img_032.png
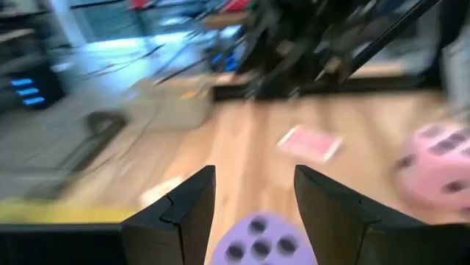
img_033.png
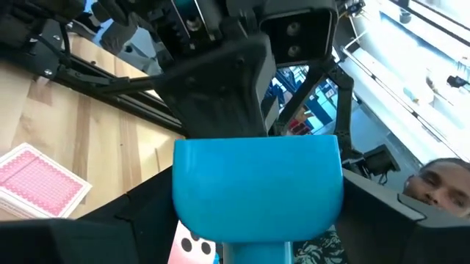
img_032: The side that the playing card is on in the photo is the right.
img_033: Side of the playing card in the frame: left.
